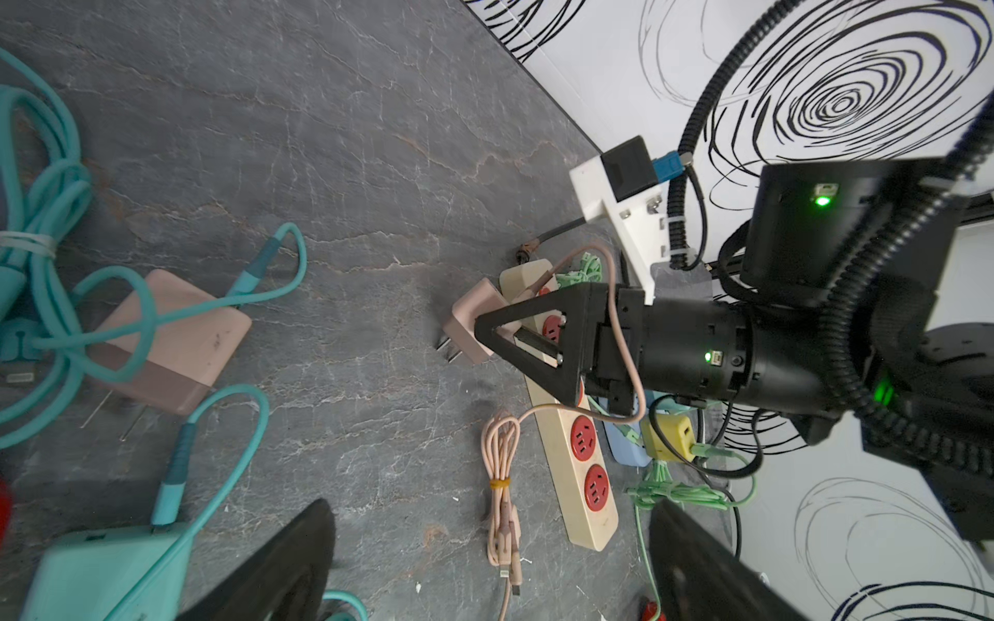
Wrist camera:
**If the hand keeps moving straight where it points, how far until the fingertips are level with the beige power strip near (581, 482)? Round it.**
6 in.

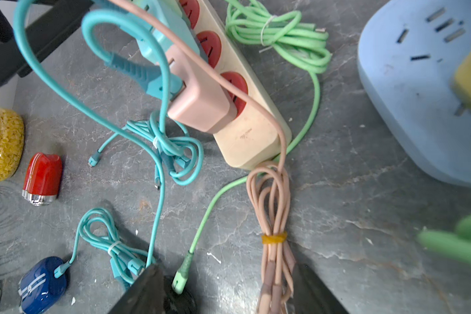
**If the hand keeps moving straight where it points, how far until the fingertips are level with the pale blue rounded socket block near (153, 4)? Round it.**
4 in.

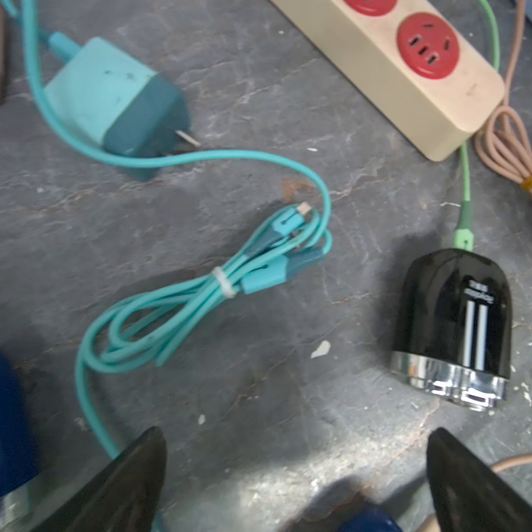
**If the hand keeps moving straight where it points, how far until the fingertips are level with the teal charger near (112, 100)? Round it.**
3 in.

